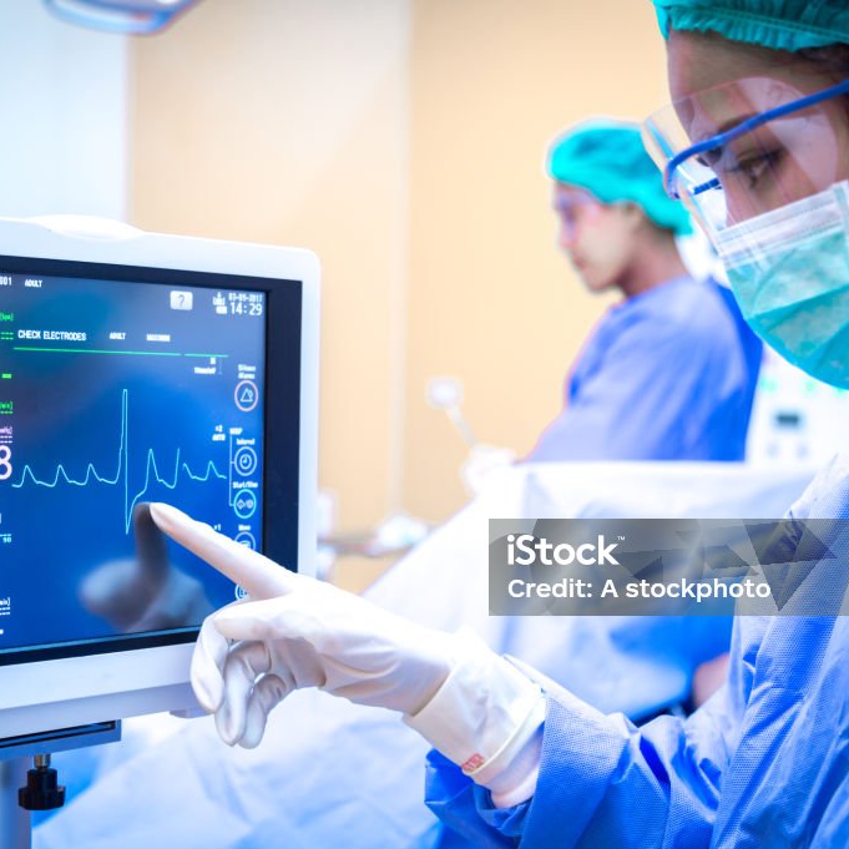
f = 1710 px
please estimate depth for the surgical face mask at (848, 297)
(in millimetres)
About 936mm
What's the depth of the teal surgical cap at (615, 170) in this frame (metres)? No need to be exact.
About 2.07m
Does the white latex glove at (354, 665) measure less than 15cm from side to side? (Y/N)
Y
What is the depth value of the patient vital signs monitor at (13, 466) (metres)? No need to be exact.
About 0.88m
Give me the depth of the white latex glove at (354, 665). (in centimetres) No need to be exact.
About 95cm
